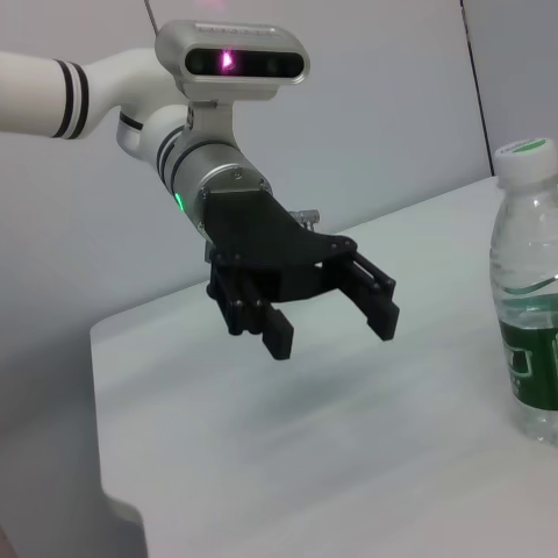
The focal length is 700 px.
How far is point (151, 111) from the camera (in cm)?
51.1
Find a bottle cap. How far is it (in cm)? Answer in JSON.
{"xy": [527, 162], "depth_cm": 36.7}
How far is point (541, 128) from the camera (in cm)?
87.6
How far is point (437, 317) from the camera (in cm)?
62.2
